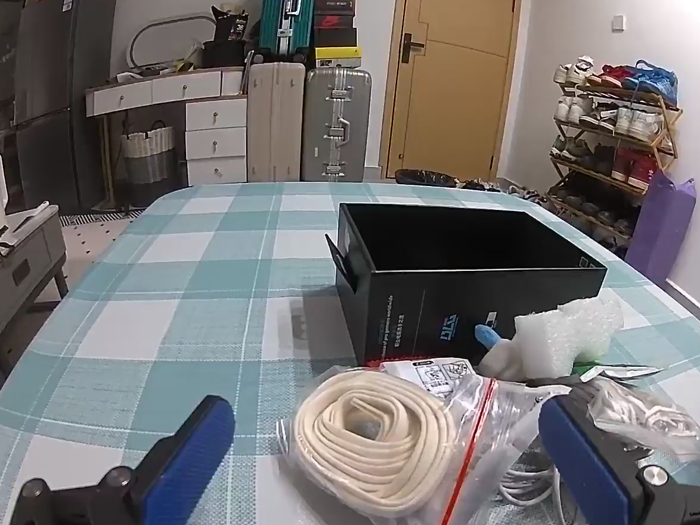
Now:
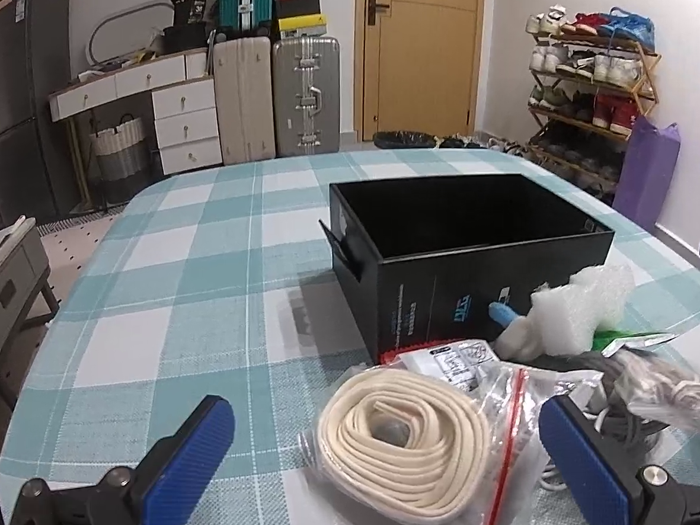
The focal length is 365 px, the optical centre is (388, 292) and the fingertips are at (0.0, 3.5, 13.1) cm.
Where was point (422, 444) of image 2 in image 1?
[390, 438]
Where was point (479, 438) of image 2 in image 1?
[443, 437]
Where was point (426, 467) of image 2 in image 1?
[390, 459]
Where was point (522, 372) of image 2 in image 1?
[492, 382]
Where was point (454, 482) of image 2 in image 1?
[414, 475]
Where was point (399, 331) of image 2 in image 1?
[386, 341]
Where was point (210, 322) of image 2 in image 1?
[212, 318]
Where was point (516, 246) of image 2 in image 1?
[506, 271]
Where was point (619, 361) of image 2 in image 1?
[595, 386]
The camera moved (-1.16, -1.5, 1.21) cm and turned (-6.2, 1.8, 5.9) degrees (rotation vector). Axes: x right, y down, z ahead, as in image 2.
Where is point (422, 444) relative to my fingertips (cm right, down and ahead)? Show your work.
Same point in image 1: (390, 438)
Lens distortion: small
Without the rotation = (390, 438) rotated by (6.2, -1.8, -5.9) degrees = (391, 394)
Parallax in y = 394 - 444 = -50 px
Pixels from centre = 394 - 292 = 102 px
Depth = (focal length * move down - pixels from centre * move ahead) / parallax = (365 * (-1.5) - 102 * 1.21) / (-50) = (-547.5 - 123.42) / (-50) = -670.92 / (-50) = 13.4 cm
Right of the camera ~ 1.4 cm
Down from the camera ~ 6.0 cm
Offset = (right, down, depth) - fingertips = (1.4, 6.0, 13.4) - (0.0, 3.5, 13.1) = (1.4, 2.5, 0.3) cm
Is that point where the fingertips would close? no
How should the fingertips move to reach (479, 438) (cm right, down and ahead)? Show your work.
Same point in image 1: (443, 437)
Lens distortion: small
Without the rotation = (443, 437) rotated by (6.2, -1.8, -5.9) degrees = (442, 387)
Parallax in y = 387 - 438 = -51 px
Pixels from centre = 387 - 292 = 95 px
Depth = (focal length * move down - pixels from centre * move ahead) / parallax = (365 * (-1.5) - 95 * 1.21) / (-51) = (-547.5 - 114.95) / (-51) = -662.45 / (-51) = 13.0 cm
Right of the camera ~ 3.5 cm
Down from the camera ~ 5.7 cm
Offset = (right, down, depth) - fingertips = (3.5, 5.7, 13.0) - (0.0, 3.5, 13.1) = (3.5, 2.2, -0.1) cm
Is that point where the fingertips would close? no
